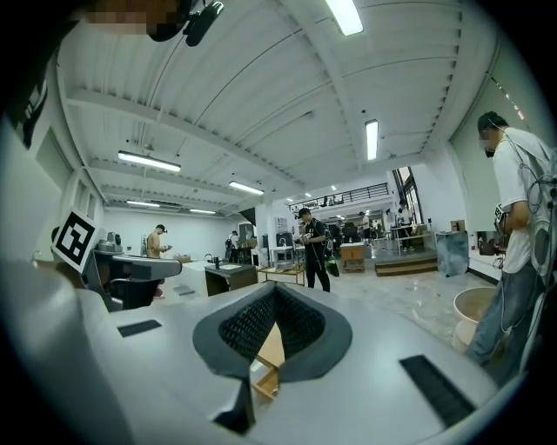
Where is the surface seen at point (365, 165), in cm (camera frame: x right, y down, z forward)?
(244.6, -151.9, 312.1)

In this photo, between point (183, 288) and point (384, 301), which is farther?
point (183, 288)

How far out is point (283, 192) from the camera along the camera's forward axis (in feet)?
15.383

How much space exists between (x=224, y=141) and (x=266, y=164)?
1086mm

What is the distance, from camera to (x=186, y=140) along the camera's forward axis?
1.783 metres

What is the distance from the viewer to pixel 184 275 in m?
2.740

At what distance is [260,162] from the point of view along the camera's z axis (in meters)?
2.674

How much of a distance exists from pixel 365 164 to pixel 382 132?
135.2 cm

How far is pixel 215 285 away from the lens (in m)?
2.014

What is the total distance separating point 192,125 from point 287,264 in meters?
4.403

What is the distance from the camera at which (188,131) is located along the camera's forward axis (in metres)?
1.449

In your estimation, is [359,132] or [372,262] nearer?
[359,132]

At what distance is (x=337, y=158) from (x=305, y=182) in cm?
143.0

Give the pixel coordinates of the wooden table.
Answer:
(271, 348)

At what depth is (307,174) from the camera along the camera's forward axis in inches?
141.12

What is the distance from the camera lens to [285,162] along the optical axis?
294.2 cm

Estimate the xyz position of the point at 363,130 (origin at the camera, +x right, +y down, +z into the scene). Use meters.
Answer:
(1.540, -1.619, 1.864)

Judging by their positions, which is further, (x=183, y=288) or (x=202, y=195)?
(x=202, y=195)
